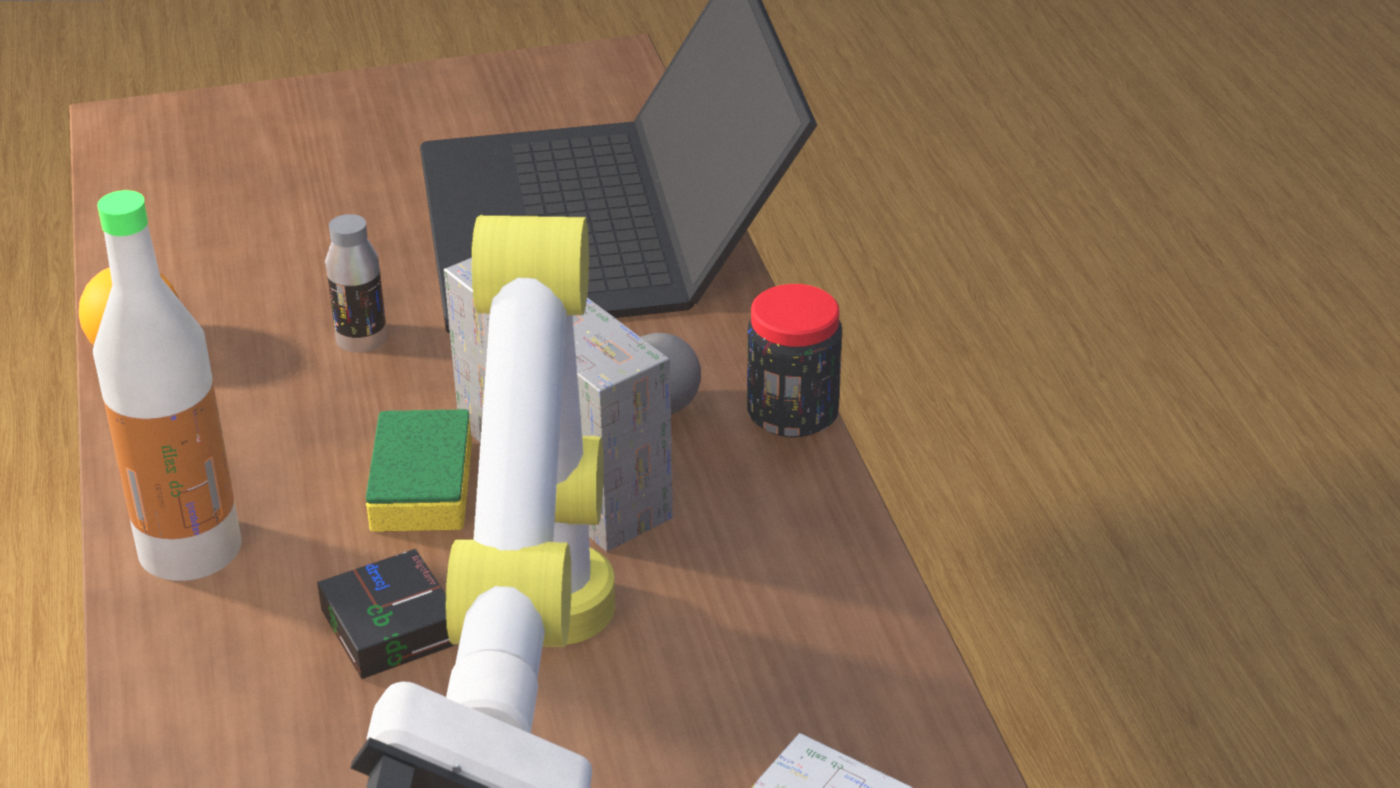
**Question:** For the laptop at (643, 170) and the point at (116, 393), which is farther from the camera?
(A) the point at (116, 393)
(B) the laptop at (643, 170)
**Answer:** B

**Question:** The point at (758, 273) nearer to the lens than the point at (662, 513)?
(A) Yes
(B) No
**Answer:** B

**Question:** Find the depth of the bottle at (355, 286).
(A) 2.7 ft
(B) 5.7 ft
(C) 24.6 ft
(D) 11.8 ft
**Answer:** B

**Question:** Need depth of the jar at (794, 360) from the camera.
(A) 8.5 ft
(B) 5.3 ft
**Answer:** B

